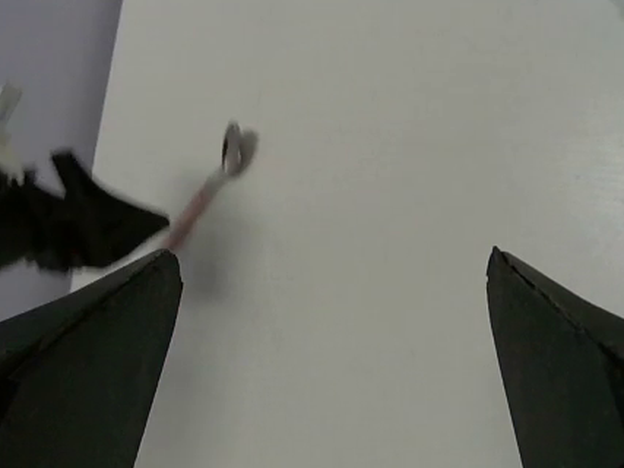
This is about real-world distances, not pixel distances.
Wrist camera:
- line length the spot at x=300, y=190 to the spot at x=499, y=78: 20.4 centimetres
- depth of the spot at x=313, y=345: 47.9 centimetres
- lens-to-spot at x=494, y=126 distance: 37.6 centimetres
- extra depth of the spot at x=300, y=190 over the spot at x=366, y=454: 8.3 centimetres
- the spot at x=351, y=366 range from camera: 44.7 centimetres
